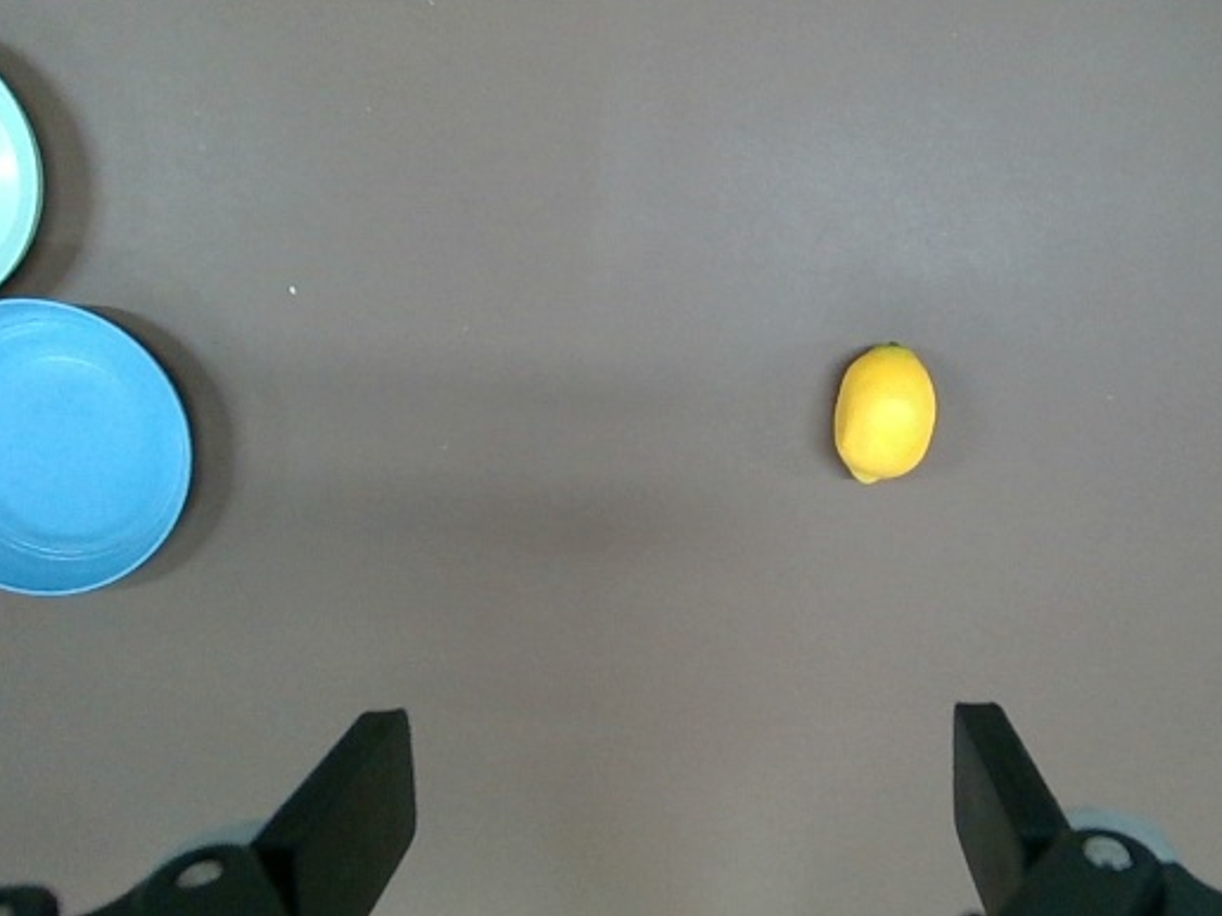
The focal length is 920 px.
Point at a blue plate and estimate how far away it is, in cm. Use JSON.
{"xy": [81, 414], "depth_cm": 61.2}
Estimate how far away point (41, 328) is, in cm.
59.9
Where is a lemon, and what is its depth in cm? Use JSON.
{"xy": [888, 406], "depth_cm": 57.4}
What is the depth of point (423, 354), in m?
0.622
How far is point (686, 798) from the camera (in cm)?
66.4
